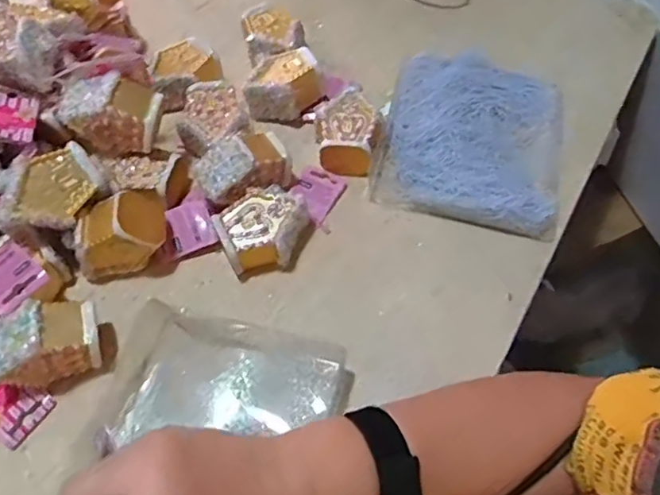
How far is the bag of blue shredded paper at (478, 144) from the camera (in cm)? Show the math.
Edge pixels: (384, 115), (560, 154)
Real size ≈ 18.7 cm
Size in the image = √((560 − 384)² + (154 − 115)²) = 180 px
Focal length ≈ 580 px
Distance = focal length × real size / size in the image = 580 × 18.7 / 180 = 60.3 cm
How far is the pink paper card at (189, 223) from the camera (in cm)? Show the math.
Edge pixels: (185, 198), (199, 250)
Real size ≈ 5.0 cm
Size in the image = √((199 − 185)² + (250 − 198)²) = 54 px
Distance = focal length × real size / size in the image = 580 × 5.0 / 54 = 53.7 cm
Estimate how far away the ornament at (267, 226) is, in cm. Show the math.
Edge pixels: (223, 247), (308, 211)
Real size ≈ 8.4 cm
Size in the image = √((308 − 223)² + (247 − 211)²) = 92 px
Distance = focal length × real size / size in the image = 580 × 8.4 / 92 = 53.0 cm
